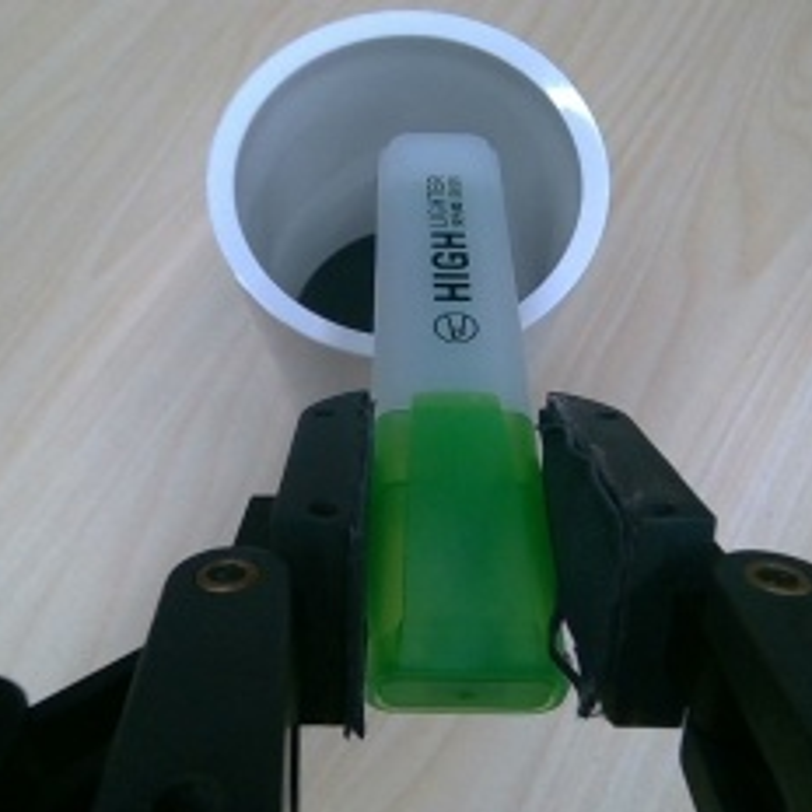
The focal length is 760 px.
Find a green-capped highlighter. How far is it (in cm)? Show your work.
Position in the image: (460, 533)
Edges: (376, 421), (530, 421)
Size in pixels = 530 − 376 = 154 px
Physical size ≈ 2.0 cm
Distance = focal length × physical size / size in pixels = 760 × 2.0 / 154 = 9.9 cm
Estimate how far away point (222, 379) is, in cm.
25.2
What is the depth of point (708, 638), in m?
0.07
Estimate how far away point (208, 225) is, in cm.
26.8
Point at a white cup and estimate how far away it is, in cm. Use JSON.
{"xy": [386, 75], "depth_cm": 18.4}
